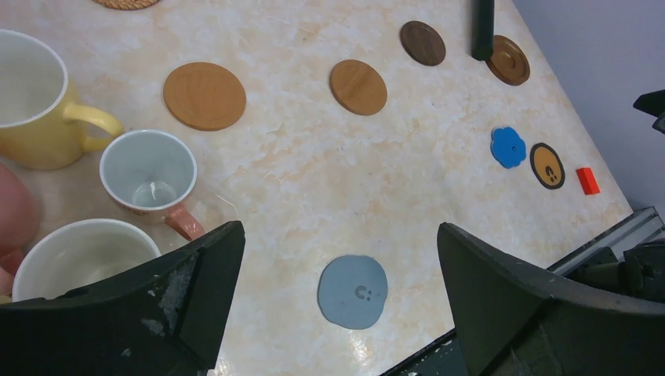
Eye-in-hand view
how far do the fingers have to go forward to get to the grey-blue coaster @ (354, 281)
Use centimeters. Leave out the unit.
8.9

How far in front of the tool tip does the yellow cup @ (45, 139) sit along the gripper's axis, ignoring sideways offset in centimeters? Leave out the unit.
11.2

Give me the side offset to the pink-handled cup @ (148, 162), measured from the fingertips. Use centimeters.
17.4 to the left

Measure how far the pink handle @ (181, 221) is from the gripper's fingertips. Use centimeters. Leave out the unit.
18.4

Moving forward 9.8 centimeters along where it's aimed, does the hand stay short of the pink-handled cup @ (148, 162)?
yep

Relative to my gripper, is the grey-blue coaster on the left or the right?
right

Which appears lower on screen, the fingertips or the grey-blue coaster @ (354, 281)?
the grey-blue coaster @ (354, 281)

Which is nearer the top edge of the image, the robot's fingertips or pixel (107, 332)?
the robot's fingertips

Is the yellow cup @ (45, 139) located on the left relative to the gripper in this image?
yep

